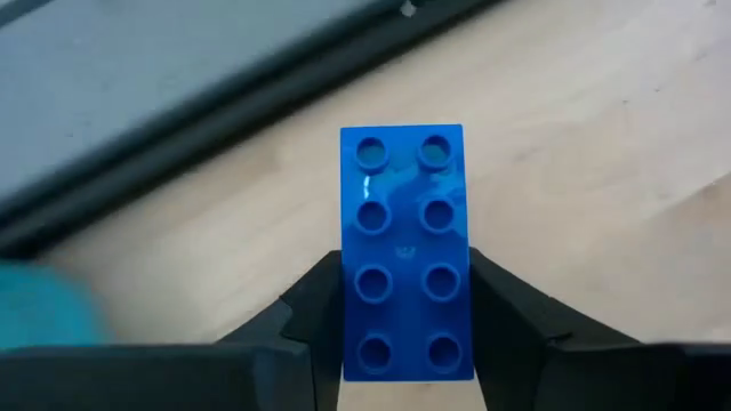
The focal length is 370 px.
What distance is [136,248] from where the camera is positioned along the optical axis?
0.159m

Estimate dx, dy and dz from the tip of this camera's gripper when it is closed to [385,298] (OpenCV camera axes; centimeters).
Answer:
(-0.6, 0.2, -2.2)

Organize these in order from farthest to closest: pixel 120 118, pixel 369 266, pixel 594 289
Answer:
pixel 120 118 → pixel 594 289 → pixel 369 266

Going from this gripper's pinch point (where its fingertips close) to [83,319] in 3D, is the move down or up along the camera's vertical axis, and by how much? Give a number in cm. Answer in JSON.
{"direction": "down", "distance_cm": 2.6}

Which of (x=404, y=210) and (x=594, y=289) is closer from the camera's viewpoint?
(x=404, y=210)

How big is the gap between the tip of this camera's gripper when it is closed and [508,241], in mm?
64

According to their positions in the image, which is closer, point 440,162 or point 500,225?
point 440,162

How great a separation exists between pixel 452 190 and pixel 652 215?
4.40 inches

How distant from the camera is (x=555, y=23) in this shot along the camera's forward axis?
16.4 centimetres

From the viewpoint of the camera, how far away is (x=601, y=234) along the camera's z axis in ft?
0.493

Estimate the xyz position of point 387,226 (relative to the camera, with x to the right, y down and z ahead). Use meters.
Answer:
(0.005, 0.004, 0.092)

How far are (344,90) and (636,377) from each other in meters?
0.148

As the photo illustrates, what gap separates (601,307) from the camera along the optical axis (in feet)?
0.480

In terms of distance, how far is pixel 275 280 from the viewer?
15.4 centimetres

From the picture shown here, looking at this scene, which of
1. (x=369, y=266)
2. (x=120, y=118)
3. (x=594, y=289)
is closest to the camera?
(x=369, y=266)

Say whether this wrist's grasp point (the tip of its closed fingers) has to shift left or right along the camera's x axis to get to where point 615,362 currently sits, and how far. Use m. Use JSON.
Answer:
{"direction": "right", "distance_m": 0.020}

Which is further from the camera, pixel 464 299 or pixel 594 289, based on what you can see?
pixel 594 289

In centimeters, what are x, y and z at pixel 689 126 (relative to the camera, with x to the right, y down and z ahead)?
(13.6, -3.5, 15.5)

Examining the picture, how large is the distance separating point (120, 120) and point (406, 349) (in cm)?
16.5

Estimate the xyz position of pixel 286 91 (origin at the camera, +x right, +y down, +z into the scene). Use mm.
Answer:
(-34, -48, 150)

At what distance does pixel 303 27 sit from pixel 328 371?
152 millimetres

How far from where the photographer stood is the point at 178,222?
0.159 meters

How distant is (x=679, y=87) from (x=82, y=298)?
27.0 cm

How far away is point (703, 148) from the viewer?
15.3cm

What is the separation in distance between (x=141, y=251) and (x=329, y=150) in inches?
3.63

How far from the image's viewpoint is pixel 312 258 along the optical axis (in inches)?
6.09

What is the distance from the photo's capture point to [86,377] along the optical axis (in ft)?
0.116
